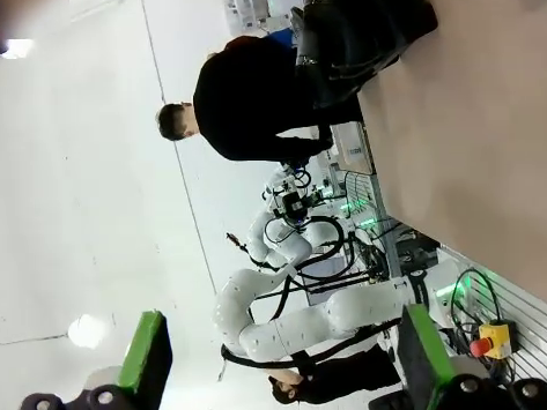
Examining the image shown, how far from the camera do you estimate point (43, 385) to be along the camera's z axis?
5000mm

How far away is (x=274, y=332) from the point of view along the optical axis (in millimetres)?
1142

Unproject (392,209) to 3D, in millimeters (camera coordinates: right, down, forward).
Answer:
(343, 13, 1180)

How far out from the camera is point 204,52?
15.088ft

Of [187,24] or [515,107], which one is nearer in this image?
[515,107]

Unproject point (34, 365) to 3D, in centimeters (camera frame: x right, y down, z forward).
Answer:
(-331.4, 223.6, 488.8)

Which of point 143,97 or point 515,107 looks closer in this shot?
point 515,107

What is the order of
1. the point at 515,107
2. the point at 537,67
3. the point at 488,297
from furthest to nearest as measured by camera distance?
the point at 488,297 > the point at 515,107 > the point at 537,67

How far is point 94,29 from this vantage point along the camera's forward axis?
4373 mm

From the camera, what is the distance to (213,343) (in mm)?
5301

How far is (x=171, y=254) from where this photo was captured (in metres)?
5.043

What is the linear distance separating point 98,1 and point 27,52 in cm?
109.4

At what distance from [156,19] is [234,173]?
2.060 m

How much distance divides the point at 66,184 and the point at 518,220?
5.029 metres

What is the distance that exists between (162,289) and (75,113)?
7.918ft

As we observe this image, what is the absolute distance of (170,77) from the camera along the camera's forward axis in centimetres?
461.4

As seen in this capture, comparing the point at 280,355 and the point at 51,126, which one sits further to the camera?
the point at 51,126

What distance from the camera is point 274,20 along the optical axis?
4.420 metres

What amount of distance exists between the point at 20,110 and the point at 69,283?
225.9 centimetres

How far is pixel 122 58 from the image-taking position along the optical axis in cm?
448.0

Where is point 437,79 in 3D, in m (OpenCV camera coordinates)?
(0.266, -0.203, 0.625)

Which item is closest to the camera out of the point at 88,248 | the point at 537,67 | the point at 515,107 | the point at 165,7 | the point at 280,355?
the point at 537,67

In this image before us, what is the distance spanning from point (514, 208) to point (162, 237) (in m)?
4.813
